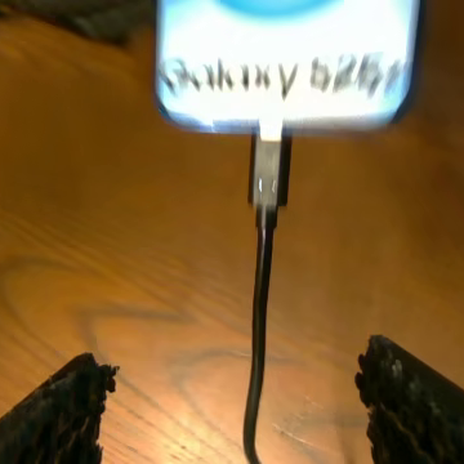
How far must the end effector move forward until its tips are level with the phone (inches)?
1.9 inches.
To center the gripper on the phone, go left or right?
Right.
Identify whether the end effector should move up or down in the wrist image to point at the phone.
Up.
